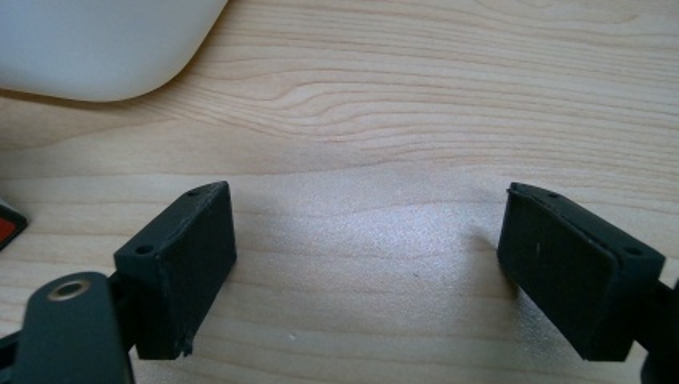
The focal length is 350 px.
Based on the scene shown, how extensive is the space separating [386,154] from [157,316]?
0.08 m

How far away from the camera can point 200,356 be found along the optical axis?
0.09 meters

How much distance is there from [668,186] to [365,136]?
102 mm

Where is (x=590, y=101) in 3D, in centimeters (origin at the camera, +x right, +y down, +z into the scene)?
(9.5, -3.4, 13.1)

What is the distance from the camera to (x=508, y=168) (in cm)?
11.7

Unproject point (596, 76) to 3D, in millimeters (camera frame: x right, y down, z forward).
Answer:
(102, -46, 137)

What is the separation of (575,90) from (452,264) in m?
0.09

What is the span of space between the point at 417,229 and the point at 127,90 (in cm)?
10.8

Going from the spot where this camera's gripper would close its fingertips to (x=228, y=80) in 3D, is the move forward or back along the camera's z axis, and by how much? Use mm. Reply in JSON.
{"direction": "forward", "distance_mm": 22}

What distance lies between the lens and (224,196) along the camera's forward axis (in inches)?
3.37

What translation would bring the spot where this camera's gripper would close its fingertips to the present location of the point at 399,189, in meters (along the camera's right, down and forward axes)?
(0.011, -0.007, 0.001)

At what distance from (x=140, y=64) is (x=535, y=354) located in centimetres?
14.8

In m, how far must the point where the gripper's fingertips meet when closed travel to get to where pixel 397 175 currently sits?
0.02

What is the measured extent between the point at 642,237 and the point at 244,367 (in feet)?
0.40

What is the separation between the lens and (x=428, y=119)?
0.13 metres

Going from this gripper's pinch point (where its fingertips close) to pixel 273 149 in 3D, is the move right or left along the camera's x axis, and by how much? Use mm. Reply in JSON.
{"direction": "left", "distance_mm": 31}

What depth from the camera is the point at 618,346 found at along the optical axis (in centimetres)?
6.4

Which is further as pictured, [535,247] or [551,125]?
[551,125]

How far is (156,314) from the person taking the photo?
62 mm

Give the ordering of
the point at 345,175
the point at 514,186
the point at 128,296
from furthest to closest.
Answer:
1. the point at 345,175
2. the point at 514,186
3. the point at 128,296

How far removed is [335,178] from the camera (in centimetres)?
11.5

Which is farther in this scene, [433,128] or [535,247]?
[433,128]

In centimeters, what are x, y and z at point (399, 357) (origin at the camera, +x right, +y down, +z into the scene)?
(1.6, 4.3, 9.0)

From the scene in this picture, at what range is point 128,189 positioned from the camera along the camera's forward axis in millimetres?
112

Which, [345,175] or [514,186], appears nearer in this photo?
[514,186]

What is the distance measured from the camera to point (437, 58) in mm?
140

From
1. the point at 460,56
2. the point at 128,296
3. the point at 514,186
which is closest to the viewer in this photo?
the point at 128,296
